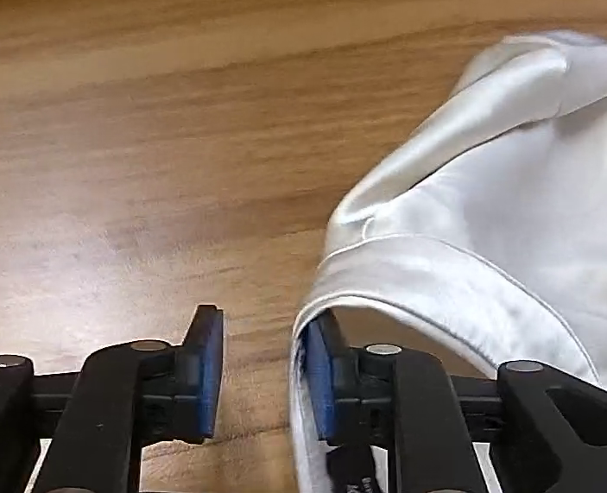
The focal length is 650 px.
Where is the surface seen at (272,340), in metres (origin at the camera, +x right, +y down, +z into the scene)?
(-0.010, 0.032, 0.217)

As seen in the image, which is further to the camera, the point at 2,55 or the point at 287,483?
the point at 2,55

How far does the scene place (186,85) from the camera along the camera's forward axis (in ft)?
0.844

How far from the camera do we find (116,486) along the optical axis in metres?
0.066

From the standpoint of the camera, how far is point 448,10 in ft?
1.020

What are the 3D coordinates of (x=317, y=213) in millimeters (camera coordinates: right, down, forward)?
(5, -12, 242)

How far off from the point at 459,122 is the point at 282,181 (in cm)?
7.0

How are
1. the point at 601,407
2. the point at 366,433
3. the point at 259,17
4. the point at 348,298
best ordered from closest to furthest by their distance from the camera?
1. the point at 601,407
2. the point at 366,433
3. the point at 348,298
4. the point at 259,17

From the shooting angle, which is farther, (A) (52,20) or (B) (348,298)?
(A) (52,20)

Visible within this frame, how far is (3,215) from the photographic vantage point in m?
0.216

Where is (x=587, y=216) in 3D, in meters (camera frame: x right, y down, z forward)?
(0.117, -0.010, 0.252)

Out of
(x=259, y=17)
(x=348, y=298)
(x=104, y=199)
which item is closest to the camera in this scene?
(x=348, y=298)

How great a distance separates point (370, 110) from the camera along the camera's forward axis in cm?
26.9

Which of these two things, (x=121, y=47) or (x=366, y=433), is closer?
(x=366, y=433)

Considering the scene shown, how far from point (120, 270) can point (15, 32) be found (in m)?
0.124

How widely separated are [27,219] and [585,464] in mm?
201

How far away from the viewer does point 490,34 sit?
308mm

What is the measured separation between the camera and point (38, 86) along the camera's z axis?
0.244 m

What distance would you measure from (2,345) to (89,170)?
0.242 feet

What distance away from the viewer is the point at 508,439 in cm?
9.2

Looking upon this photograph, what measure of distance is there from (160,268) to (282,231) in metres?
0.046

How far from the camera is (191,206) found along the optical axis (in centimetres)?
23.4

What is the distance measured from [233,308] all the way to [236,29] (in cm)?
13.0
